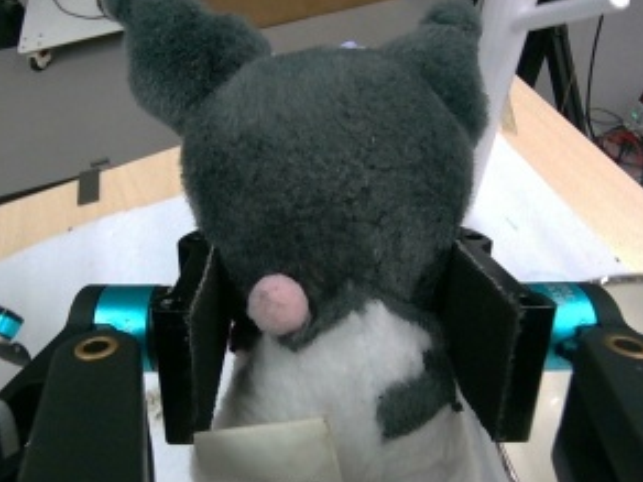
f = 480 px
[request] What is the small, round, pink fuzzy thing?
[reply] It is a pink pompom-like ball on a plush toy.
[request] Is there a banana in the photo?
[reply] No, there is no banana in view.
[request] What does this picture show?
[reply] A robot gripper with black jaws is around a dark grey and white plush toy above a table with a white covering.
[request] what depth is the grey plush toy at 331,168 at
Measure in mm. Answer in a sentence.
[reply] Looking through the camera, the grey plush toy at 331,168 is about 83 millimetres away.
